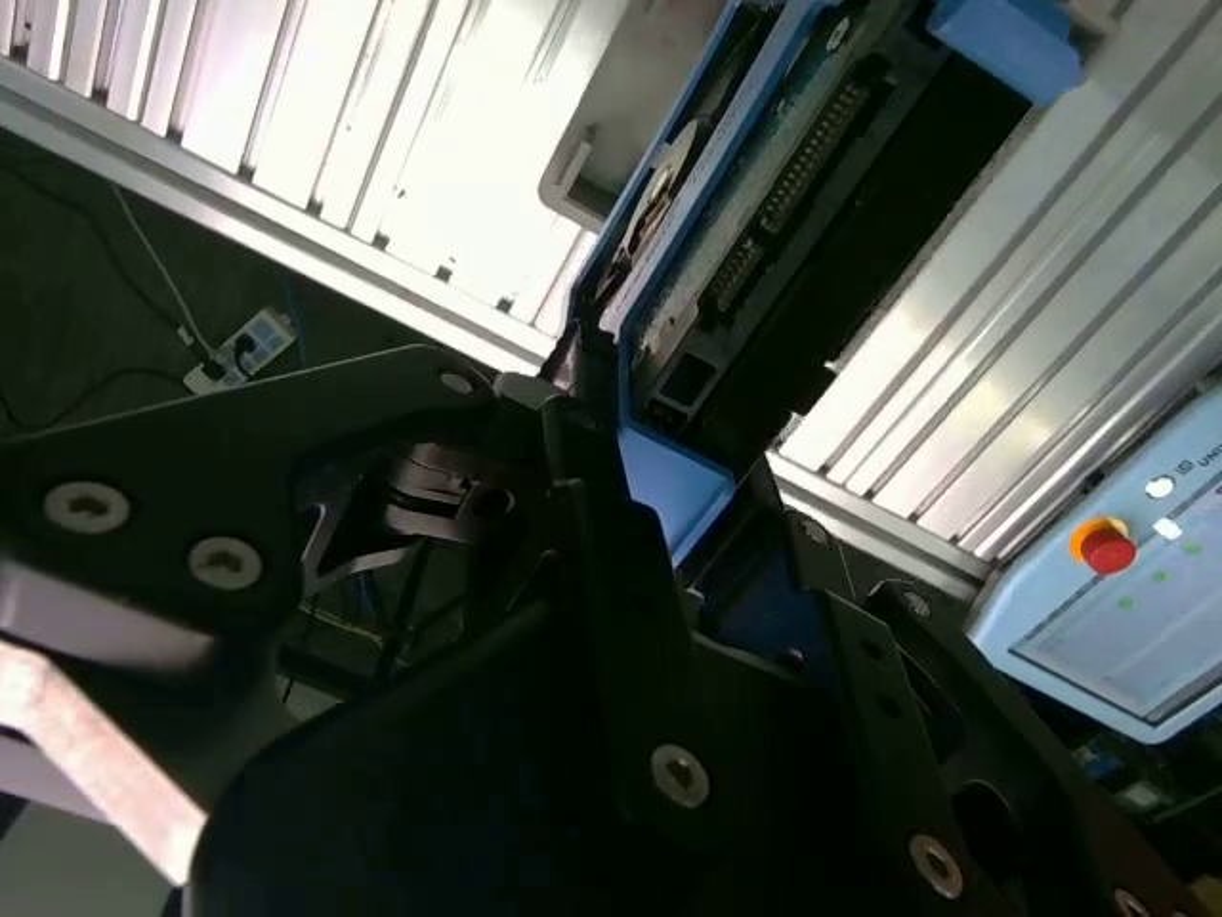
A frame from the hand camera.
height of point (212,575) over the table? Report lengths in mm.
382 mm
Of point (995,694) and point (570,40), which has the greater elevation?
Point (995,694)
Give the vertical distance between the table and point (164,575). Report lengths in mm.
383 mm
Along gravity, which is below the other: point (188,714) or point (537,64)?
Point (537,64)
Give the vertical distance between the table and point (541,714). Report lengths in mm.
381 mm
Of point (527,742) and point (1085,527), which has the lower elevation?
Point (1085,527)
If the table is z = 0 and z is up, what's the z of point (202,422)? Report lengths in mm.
362 mm
